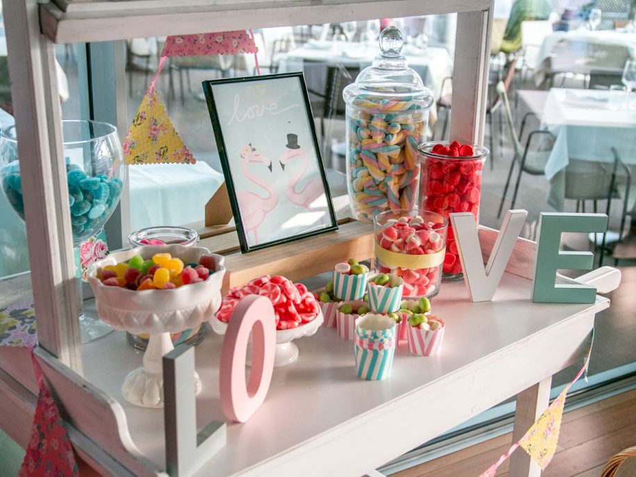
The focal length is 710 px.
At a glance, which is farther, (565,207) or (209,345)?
(565,207)

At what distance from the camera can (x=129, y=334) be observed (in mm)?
1000

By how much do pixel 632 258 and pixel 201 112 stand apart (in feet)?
5.78

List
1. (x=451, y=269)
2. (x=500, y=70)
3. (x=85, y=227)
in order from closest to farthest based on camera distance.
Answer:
1. (x=85, y=227)
2. (x=451, y=269)
3. (x=500, y=70)

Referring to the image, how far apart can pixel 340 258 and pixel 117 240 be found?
2.10ft

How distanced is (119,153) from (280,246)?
0.28 m

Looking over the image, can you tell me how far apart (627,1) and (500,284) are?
5.57 ft

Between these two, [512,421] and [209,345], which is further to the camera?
[512,421]

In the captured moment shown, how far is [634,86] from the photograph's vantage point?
2.59 meters

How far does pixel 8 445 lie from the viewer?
141cm

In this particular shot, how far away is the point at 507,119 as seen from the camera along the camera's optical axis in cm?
320

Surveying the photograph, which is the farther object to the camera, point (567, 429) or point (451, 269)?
point (567, 429)

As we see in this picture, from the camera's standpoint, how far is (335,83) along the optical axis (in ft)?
9.62

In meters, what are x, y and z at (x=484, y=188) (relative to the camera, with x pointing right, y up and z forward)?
(0.77, 0.23, 3.28)

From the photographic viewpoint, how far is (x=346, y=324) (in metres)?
1.04

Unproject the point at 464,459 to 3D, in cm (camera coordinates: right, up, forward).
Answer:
(40, -61, 195)

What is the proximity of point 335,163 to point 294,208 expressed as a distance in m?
2.07

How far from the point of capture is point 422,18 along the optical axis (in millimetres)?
3293

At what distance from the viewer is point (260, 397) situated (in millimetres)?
854

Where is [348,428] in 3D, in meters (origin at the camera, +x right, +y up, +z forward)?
(0.04, -0.22, 0.84)

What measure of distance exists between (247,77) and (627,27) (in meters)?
1.92

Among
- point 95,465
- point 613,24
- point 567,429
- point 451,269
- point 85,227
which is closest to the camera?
point 95,465

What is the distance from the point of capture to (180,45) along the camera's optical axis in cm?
114
